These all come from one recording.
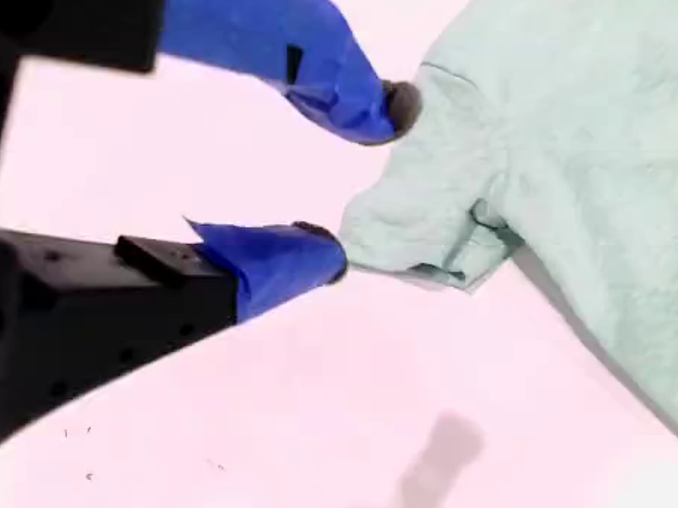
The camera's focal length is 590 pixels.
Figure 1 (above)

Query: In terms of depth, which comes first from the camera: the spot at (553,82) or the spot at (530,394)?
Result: Of the spot at (530,394) and the spot at (553,82), the one nearer the lens is the spot at (530,394).
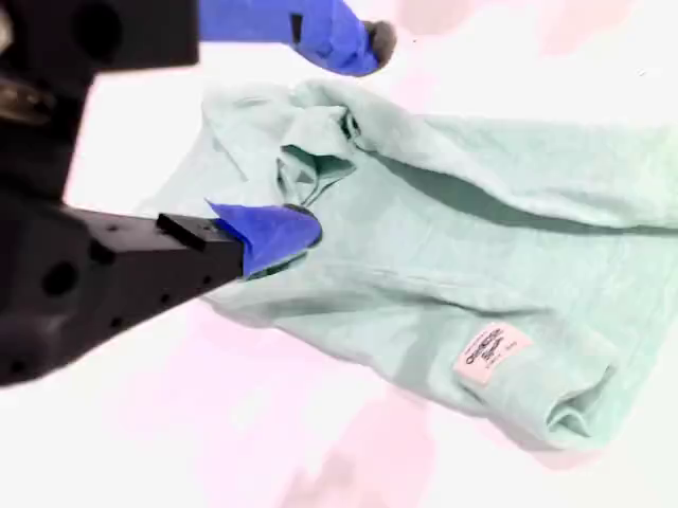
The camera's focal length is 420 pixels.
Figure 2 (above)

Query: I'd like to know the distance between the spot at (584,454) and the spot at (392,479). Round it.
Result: The vector from the spot at (584,454) to the spot at (392,479) has a length of 7 cm.
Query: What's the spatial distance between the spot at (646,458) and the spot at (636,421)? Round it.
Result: The 3D distance between the spot at (646,458) and the spot at (636,421) comes to 1 cm.
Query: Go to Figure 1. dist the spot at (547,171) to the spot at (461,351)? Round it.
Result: The Euclidean distance from the spot at (547,171) to the spot at (461,351) measures 6 cm.
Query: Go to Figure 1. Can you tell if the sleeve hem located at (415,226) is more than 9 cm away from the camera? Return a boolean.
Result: True
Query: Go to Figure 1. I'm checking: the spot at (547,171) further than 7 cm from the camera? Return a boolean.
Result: True
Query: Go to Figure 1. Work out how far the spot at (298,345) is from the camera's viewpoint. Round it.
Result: The distance from the camera to the spot at (298,345) comes out to 22 cm.
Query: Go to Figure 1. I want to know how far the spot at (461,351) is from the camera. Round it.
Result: Looking through the camera, the spot at (461,351) is about 17 cm away.
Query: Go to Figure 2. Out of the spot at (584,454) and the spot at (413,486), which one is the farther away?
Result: Checking the spot at (584,454) against the spot at (413,486), the farther from the camera turns out to be the spot at (413,486).
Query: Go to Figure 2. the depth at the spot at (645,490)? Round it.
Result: Seen from the camera, the spot at (645,490) lies at a depth of 12 cm.
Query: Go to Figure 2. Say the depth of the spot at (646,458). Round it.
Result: By my estimate, the spot at (646,458) is 12 cm from the camera.
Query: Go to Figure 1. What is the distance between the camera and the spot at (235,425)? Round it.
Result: By my estimate, the spot at (235,425) is 22 cm from the camera.
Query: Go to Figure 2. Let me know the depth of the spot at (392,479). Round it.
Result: Relative to the camera, the spot at (392,479) sits at a depth of 17 cm.
